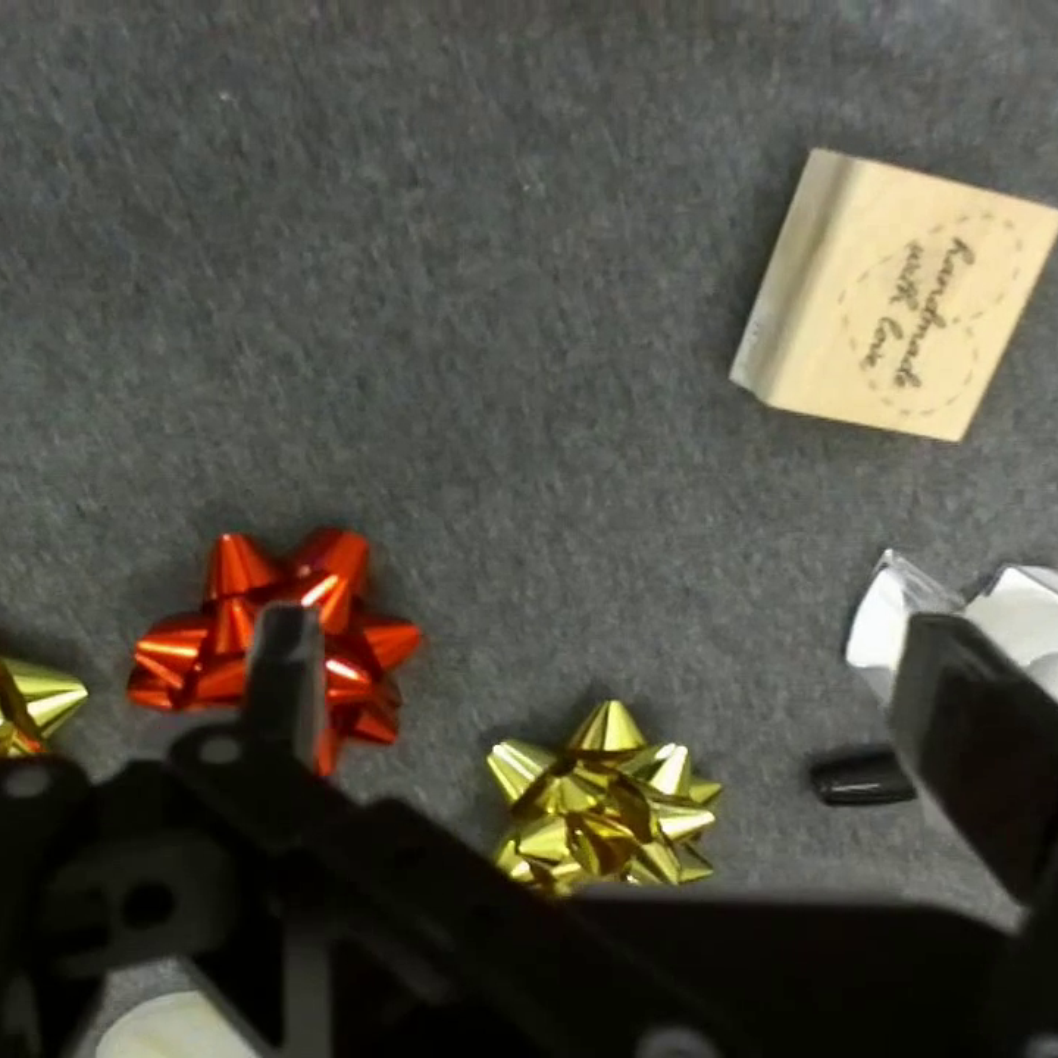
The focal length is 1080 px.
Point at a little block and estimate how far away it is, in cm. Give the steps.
Location: (919, 301)
Opposite edges: (849, 423), (940, 178)
Size in the image = √((940 - 849)² + (423 - 178)²) = 261 px
True size ≈ 5.1 cm
Depth = focal length × true size / size in the image = 1080 × 5.1 / 261 = 21.1 cm
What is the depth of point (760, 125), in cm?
22.4
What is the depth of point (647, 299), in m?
0.237
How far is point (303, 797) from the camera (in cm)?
10.7
